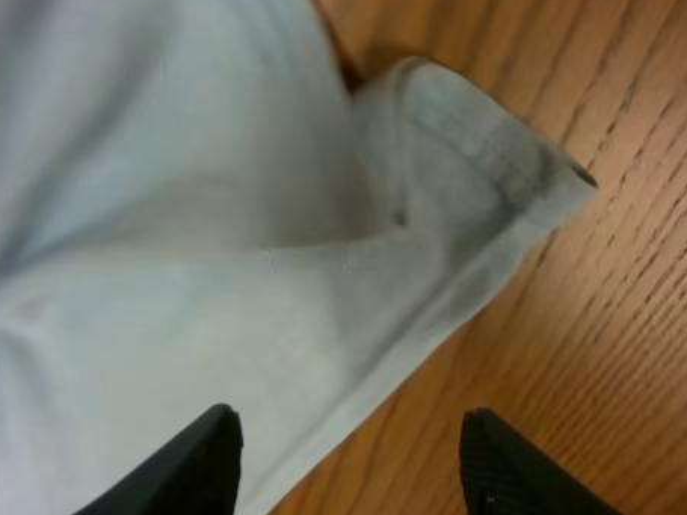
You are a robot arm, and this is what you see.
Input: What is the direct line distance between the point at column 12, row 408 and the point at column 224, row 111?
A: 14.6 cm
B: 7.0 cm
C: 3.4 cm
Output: A
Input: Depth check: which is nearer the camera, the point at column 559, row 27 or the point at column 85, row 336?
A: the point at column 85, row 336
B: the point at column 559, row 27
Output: B
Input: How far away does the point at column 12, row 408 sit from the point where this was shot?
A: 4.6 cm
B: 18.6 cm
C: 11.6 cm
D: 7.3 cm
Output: B
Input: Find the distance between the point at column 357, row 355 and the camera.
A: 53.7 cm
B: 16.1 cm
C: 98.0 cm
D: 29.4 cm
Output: B
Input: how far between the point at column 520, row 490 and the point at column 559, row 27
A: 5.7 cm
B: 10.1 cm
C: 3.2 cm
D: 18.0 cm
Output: B
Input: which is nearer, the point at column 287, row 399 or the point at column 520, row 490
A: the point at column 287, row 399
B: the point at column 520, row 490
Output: B
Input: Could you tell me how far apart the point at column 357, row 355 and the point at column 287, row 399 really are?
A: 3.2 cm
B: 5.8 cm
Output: A
